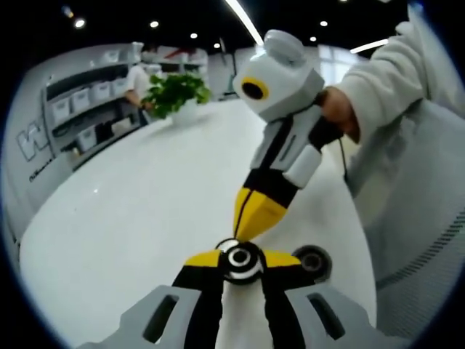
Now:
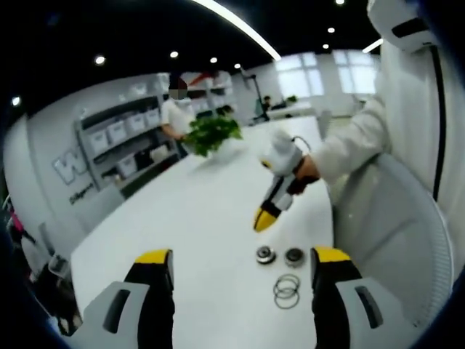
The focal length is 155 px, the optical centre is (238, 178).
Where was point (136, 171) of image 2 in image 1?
[96, 144]
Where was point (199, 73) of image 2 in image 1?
[176, 48]
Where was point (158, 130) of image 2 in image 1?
[123, 101]
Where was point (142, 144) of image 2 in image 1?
[105, 116]
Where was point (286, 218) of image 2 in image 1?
hidden
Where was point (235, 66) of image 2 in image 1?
[214, 45]
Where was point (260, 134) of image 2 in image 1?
[231, 105]
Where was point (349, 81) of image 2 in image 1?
[331, 76]
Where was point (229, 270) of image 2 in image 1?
hidden
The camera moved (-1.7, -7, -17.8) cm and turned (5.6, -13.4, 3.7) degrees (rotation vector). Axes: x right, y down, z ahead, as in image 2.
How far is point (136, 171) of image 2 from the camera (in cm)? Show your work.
Same point in image 1: (96, 144)
Lens distortion: too large to triangulate
Depth by eye ≈ 203.4 cm
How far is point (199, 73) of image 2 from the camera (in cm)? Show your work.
Same point in image 1: (176, 48)
Lens distortion: too large to triangulate
Depth by eye ≈ 351.3 cm
